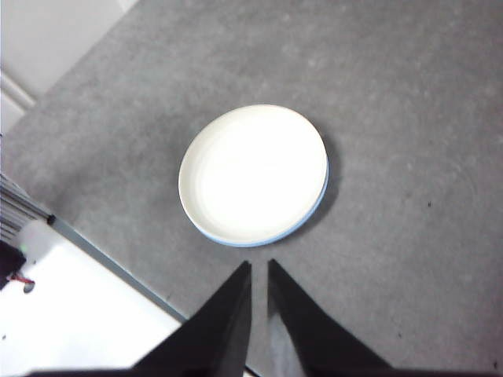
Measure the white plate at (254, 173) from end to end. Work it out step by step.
Physical span ≈ 20.1 cm
Edge pixels: (190, 218), (317, 133)
Span in the image = sqrt((317 - 190)^2 + (218 - 133)^2) = 153 px
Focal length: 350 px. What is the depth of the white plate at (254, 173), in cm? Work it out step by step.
Depth = focal length * physical span / span in the image = 350 * 20.1 / 153 = 46.0 cm
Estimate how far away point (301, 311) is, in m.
0.086
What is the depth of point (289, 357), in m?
0.084
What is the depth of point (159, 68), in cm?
68.6
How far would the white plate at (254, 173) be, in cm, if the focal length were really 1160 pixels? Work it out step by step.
Depth = focal length * physical span / span in the image = 1160 * 20.1 / 153 = 152.4 cm
